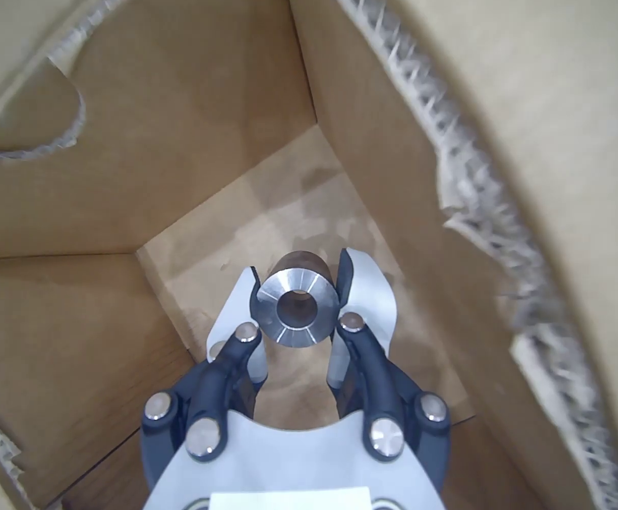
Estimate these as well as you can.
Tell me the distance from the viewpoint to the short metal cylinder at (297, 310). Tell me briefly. I'd say 10.7 centimetres.
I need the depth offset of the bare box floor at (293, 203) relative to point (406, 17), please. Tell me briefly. It's 16.3 centimetres farther away.
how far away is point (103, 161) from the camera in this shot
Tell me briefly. It's roughly 12.5 centimetres from the lens.
